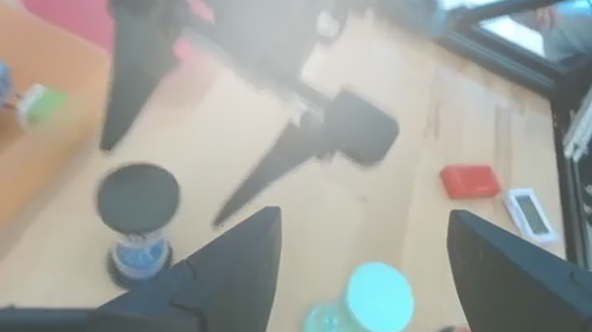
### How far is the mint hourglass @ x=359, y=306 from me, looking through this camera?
254 millimeters.

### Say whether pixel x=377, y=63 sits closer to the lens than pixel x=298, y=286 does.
No.

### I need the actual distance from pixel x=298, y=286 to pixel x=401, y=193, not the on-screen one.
152 millimeters.

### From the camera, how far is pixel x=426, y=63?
579 millimeters.

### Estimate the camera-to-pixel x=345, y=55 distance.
538 millimeters.

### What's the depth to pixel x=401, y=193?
438 millimeters.

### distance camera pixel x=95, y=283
315 millimeters.

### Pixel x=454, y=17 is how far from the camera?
573 millimeters.

